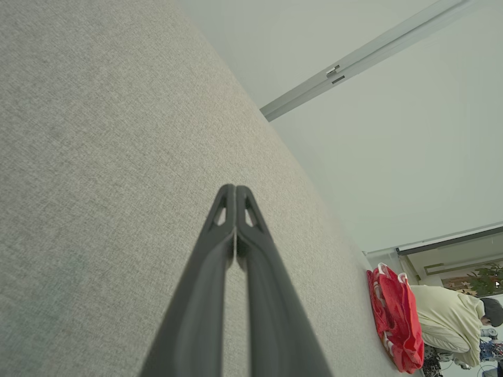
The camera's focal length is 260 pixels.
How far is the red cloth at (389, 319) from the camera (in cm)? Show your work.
Physical size ~ 8.3 cm
Edges: (375, 322), (416, 314)
Size in the image = sqrt((416 - 375)**2 + (322 - 314)**2) = 42 px
Distance from the camera = focal length * physical size / size in the image = 260 * 8.3 / 42 = 51.4 cm
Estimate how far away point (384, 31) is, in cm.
56.0
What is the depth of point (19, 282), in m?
0.120
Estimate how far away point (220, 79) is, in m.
0.348
